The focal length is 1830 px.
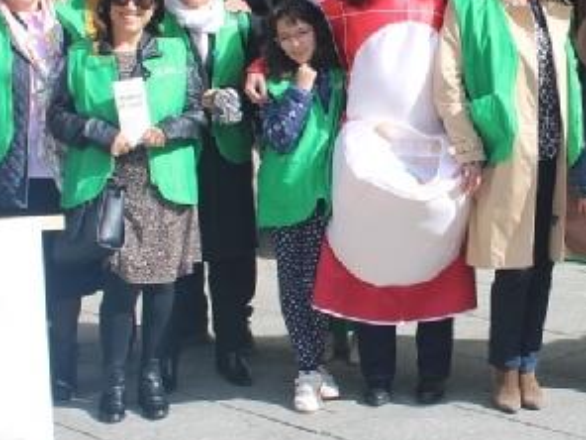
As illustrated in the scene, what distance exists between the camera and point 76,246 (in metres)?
6.46

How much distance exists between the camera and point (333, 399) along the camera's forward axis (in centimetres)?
679

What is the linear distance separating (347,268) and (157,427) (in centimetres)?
85

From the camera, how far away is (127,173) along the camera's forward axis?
21.1ft

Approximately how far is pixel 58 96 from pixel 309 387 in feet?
4.46

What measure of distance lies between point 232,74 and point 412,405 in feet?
4.45

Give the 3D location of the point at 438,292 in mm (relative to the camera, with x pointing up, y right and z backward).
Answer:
(-260, 519, -6574)

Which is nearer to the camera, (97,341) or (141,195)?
(141,195)

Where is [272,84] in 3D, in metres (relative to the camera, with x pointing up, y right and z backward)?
(0.48, -0.07, -6.57)

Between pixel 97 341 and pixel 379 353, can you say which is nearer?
pixel 379 353

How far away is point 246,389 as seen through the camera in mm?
6983

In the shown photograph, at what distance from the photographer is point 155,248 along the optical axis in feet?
21.3

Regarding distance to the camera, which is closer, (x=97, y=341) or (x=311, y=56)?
(x=311, y=56)

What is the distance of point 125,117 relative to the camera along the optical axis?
632cm

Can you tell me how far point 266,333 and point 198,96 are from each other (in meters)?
1.68

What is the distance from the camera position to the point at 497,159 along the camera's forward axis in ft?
20.9

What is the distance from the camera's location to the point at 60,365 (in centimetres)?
694

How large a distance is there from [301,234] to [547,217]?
2.94ft

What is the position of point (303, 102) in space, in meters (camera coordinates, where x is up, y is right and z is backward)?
(0.42, 0.04, -6.52)

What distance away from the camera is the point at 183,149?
6490mm

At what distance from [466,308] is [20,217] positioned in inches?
62.4
